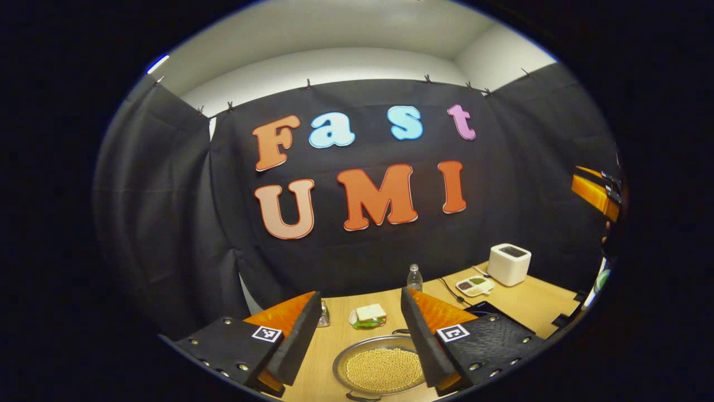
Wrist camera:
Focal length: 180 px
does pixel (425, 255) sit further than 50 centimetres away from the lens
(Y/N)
Y.
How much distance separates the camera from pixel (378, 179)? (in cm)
About 68.9 centimetres.
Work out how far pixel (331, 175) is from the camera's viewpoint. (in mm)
About 668 millimetres.
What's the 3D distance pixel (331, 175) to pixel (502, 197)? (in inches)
About 31.4 inches.
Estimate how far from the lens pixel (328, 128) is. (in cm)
About 65.7 centimetres.
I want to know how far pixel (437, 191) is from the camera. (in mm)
About 703 millimetres.
